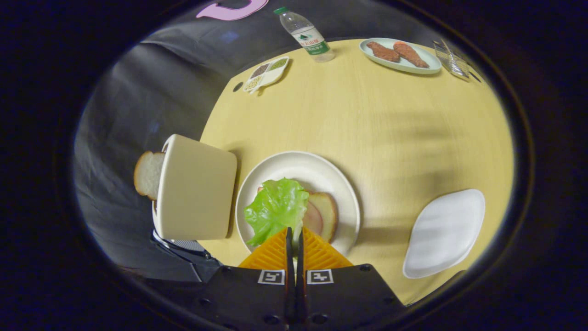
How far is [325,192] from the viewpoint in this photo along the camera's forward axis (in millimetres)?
208

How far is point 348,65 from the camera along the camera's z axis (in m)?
0.250

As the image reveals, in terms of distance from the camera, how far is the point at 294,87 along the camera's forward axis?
306mm

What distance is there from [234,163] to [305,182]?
181 millimetres

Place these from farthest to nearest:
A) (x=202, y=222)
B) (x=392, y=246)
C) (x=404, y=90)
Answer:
1. (x=202, y=222)
2. (x=404, y=90)
3. (x=392, y=246)

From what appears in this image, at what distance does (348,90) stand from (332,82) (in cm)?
4.8

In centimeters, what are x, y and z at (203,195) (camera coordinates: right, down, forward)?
(-18.1, 5.2, 24.6)

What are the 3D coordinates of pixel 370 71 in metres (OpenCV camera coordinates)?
(0.152, -0.241, 0.223)

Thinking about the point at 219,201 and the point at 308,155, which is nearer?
the point at 308,155

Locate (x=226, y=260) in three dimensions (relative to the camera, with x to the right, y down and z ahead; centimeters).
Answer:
(-18.5, 26.5, 29.5)

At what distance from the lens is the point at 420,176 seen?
0.517 ft

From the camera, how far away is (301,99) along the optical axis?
286mm

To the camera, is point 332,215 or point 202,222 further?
point 202,222

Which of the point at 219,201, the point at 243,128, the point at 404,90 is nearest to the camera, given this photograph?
the point at 404,90

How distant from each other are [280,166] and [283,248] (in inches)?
6.62

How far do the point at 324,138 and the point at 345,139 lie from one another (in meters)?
0.035

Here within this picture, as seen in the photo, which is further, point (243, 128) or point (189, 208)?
point (243, 128)

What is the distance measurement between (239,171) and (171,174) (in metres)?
0.161

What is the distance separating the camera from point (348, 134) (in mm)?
222

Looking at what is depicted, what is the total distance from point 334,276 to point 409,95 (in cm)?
30.7

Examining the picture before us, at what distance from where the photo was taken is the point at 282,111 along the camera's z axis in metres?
0.302

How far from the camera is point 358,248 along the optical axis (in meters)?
0.176

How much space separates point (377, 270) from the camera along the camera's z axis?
0.150 m
